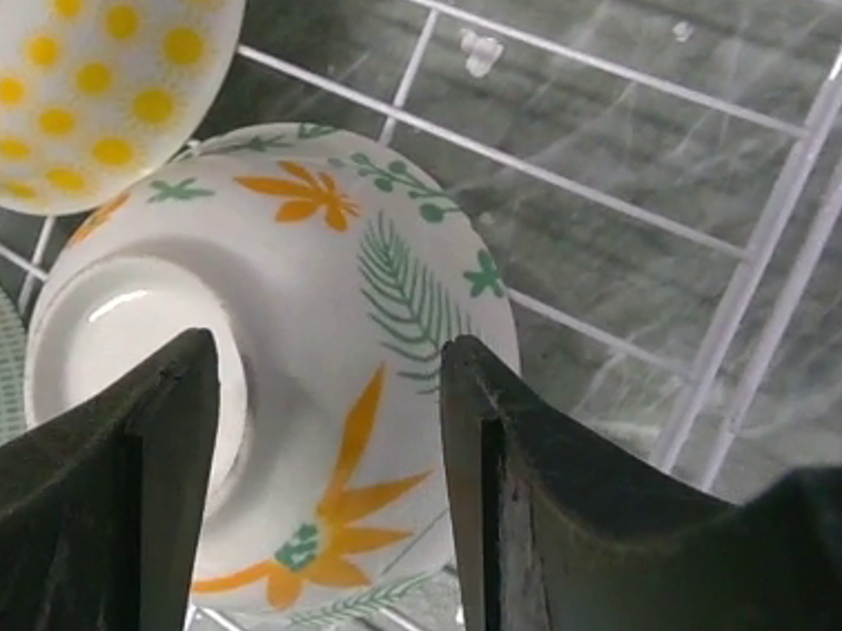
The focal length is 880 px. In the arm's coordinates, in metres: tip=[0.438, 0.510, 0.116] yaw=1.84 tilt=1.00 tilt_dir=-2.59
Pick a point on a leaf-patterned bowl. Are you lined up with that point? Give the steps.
Leaf-patterned bowl: at (333, 268)
Spot straight below the gripper: (373, 341)
Gap right in the picture ≈ -0.008 m
Gap up in the picture ≈ 0.014 m
Picture right, in the arm's axes = (cos(yaw), sin(yaw)) = (cos(1.84), sin(1.84)) = (-0.266, 0.964)
Picture up, in the arm's axes = (-sin(yaw), cos(yaw)) = (-0.964, -0.266)
Move = gap right * picture right + gap up * picture up = -0.008 * (-0.266, 0.964) + 0.014 * (-0.964, -0.266) = (-0.011, -0.011) m
New position = tip + move = (0.438, 0.510) + (-0.011, -0.011) = (0.427, 0.499) m
Distance to move = sqrt((-0.011)^2 + (-0.011)^2) = 0.016 m
Lined up (within 0.02 m)? 0.016 < 0.02, so yes
